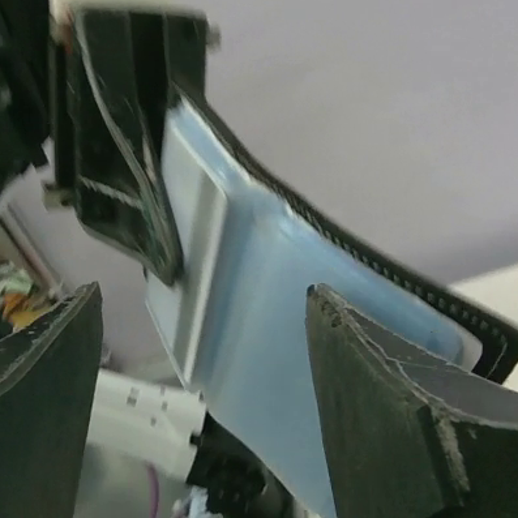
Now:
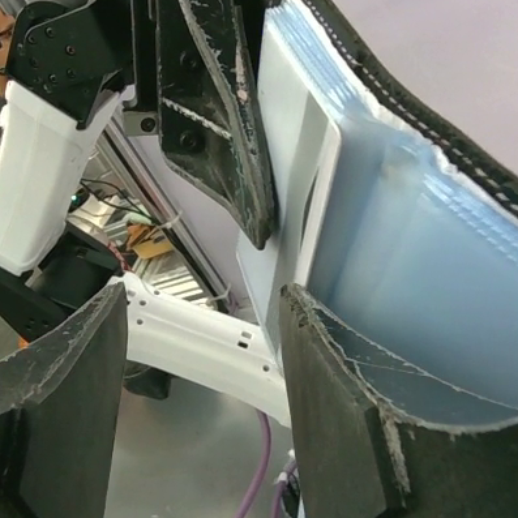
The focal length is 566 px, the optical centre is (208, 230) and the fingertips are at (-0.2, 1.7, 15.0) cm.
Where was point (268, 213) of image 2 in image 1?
[176, 260]
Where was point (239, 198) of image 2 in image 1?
[151, 251]
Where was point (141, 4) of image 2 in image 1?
[62, 108]
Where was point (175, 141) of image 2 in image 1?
[91, 212]
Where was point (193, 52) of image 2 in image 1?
[108, 145]
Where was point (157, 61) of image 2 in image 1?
[75, 152]
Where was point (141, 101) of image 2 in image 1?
[59, 181]
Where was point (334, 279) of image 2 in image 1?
[224, 307]
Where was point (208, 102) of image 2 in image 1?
[118, 181]
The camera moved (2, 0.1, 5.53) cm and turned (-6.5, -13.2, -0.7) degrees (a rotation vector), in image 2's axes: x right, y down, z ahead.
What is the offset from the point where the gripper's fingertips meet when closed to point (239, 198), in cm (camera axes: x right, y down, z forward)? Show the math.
Same point in image 1: (151, 251)
Lens distortion: small
With the camera's turn undone = (151, 251) rotated by (6.5, 13.2, 0.7) degrees = (282, 186)
Parallax in x = 282 - 239 = 43 px
Pixels from centre = 282 - 208 = 74 px
Depth = (focal length · move right - pixels from centre · move ahead) / parallax = (566 · 2 - 74 · 5.53) / 43 = (1132 - 409.22) / 43 = 722.78 / 43 = 16.8 cm
Right of the camera = (x - centre x) · depth / focal length = (239 - 208) · 16.8 / 566 = 0.9 cm
Down from the camera = (y - centre y) · depth / focal length = (198 - 230) · 16.8 / 566 = -0.9 cm
Offset = (right, down, depth) - fingertips = (0.9, -0.9, 16.8) - (-0.2, 1.7, 15.0) = (1.1, -2.6, 1.8) cm
If I closed now, would that point be between the fingertips? no
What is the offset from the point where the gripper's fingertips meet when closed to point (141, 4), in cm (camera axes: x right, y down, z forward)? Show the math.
Same point in image 1: (62, 108)
Lens distortion: small
With the camera's turn undone = (62, 108) rotated by (6.5, 13.2, 0.7) degrees = (195, 43)
Parallax in x = 195 - 141 = 54 px
Pixels from centre = 195 - 208 = -13 px
Depth = (focal length · move right - pixels from centre · move ahead) / parallax = (566 · 2 - (-13) · 5.53) / 54 = (1132 - (-71.89)) / 54 = 1203.89 / 54 = 22.3 cm
Right of the camera = (x - centre x) · depth / focal length = (141 - 208) · 22.3 / 566 = -2.6 cm
Down from the camera = (y - centre y) · depth / focal length = (4 - 230) · 22.3 / 566 = -8.9 cm
Offset = (right, down, depth) - fingertips = (-2.6, -8.9, 22.3) - (-0.2, 1.7, 15.0) = (-2.4, -10.6, 7.3) cm
If I closed now, would that point be between the fingertips? no
